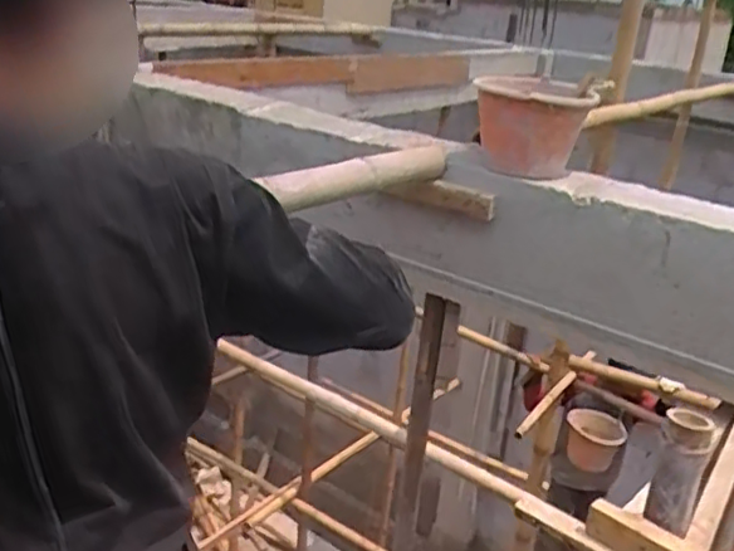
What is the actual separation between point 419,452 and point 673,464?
3.501 feet

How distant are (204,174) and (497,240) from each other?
3.756 ft

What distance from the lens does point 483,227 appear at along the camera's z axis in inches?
66.80

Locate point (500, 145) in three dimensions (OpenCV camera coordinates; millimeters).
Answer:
(287, -278, 1587)

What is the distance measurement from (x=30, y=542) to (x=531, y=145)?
48.66 inches

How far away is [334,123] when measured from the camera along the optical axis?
2379 mm

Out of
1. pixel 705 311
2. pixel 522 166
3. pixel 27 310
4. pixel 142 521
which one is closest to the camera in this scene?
pixel 27 310

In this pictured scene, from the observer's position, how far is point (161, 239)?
0.62 m

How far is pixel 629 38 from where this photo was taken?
2589 millimetres

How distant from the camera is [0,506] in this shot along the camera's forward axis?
25.59 inches

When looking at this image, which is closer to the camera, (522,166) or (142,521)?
(142,521)

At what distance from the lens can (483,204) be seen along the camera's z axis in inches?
65.17

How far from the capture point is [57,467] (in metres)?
0.67

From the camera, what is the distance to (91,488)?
2.231 ft

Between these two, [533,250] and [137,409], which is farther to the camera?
[533,250]

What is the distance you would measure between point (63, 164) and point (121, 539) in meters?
0.37

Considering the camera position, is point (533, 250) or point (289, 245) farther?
point (533, 250)

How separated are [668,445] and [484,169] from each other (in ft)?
2.57

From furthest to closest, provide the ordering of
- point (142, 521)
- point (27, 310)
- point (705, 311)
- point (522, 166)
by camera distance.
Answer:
1. point (522, 166)
2. point (705, 311)
3. point (142, 521)
4. point (27, 310)

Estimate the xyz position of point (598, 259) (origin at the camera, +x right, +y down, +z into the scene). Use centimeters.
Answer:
(49.3, -3.3, 157.8)

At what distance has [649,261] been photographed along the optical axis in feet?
4.92

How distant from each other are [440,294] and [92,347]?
128.8 cm

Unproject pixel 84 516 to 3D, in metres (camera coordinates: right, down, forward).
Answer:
(-0.256, 0.218, 0.672)
